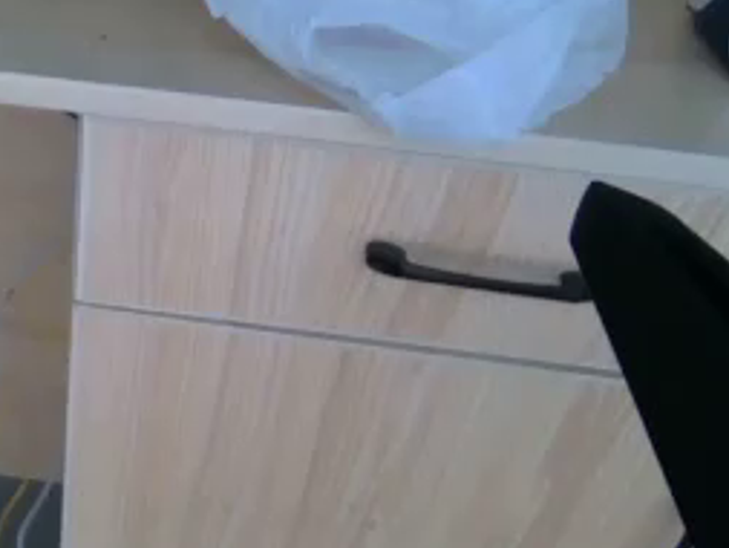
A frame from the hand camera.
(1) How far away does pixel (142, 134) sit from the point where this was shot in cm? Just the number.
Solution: 48.4
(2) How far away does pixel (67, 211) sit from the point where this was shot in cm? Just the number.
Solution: 106.0
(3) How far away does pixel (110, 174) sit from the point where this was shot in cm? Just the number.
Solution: 49.7
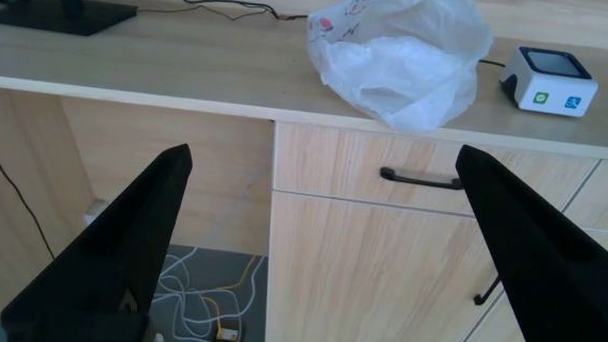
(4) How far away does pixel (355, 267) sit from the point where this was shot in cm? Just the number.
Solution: 67.0
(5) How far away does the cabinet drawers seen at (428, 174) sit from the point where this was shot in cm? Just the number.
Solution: 52.6
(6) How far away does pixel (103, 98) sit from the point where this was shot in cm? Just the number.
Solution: 49.5
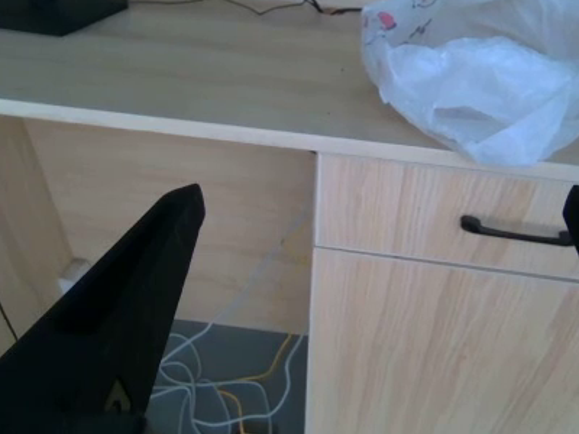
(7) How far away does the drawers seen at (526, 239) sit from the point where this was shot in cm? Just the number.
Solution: 48.2
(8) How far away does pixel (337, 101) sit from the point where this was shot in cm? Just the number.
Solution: 54.5
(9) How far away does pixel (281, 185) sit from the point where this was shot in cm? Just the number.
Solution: 110.3
